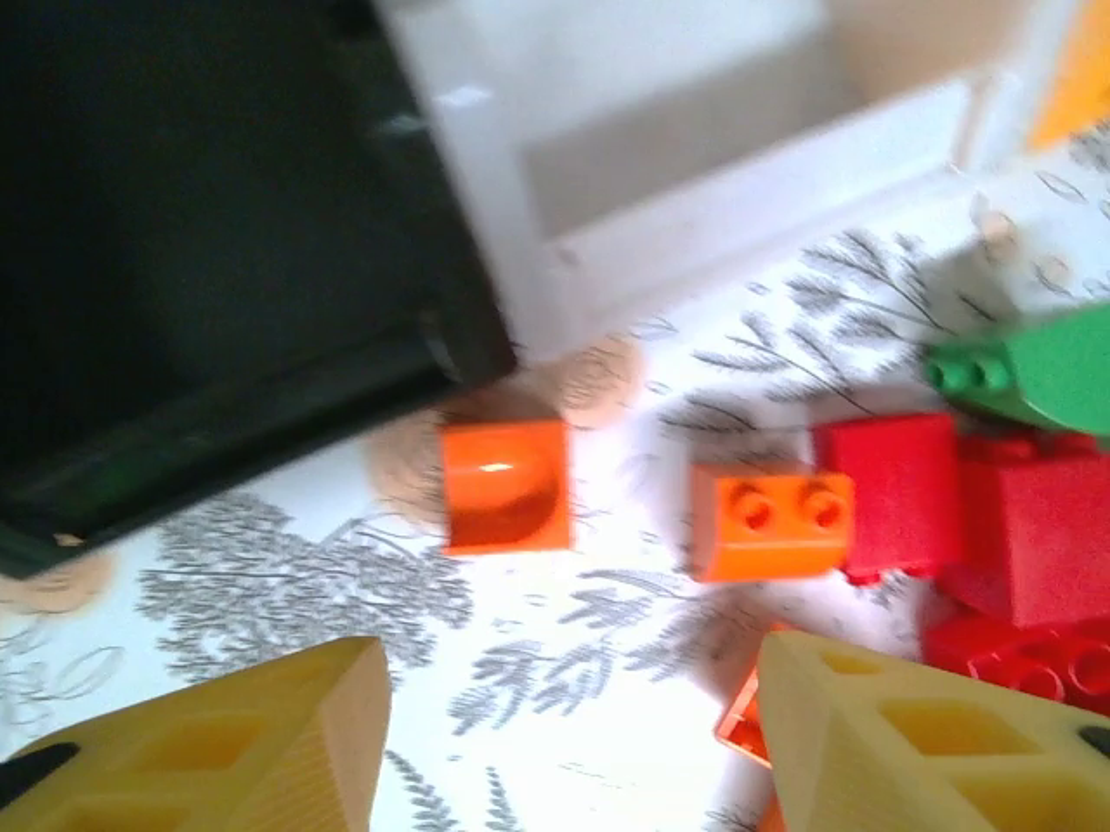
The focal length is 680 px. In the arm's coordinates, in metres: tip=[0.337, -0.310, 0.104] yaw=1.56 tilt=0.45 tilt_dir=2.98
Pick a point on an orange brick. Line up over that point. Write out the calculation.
Orange brick: at (760, 527)
Where the gripper would land: (551, 555)
Offset right in the picture ≈ 0.046 m
Offset up in the picture ≈ 0.007 m
Picture right, in the arm's axes = (cos(yaw), sin(yaw)) = (cos(1.56), sin(1.56)) = (0.011, 1.000)
Picture up, in the arm's axes = (-sin(yaw), cos(yaw)) = (-1.000, 0.011)
Move = offset right · picture right + offset up · picture up = 0.046 · (0.011, 1.000) + 0.007 · (-1.000, 0.011) = (-0.006, 0.046) m
New position = tip + move = (0.337, -0.310) + (-0.006, 0.046) = (0.331, -0.264) m
Distance to move = √((-0.006)² + 0.046²) = 0.046 m
Lined up before the move (within 0.02 m)? 0.046 ≥ 0.02, so no
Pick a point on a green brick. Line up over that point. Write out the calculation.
Green brick: at (1043, 373)
Where the gripper would land: (551, 555)
Offset right in the picture ≈ 0.113 m
Offset up in the picture ≈ 0.041 m
Picture right, in the arm's axes = (cos(yaw), sin(yaw)) = (cos(1.56), sin(1.56)) = (0.011, 1.000)
Picture up, in the arm's axes = (-sin(yaw), cos(yaw)) = (-1.000, 0.011)
Move = offset right · picture right + offset up · picture up = 0.113 · (0.011, 1.000) + 0.041 · (-1.000, 0.011) = (-0.040, 0.113) m
New position = tip + move = (0.337, -0.310) + (-0.040, 0.113) = (0.297, -0.197) m
Distance to move = √((-0.040)² + 0.113²) = 0.120 m
Lined up before the move (within 0.02 m)? 0.120 ≥ 0.02, so no
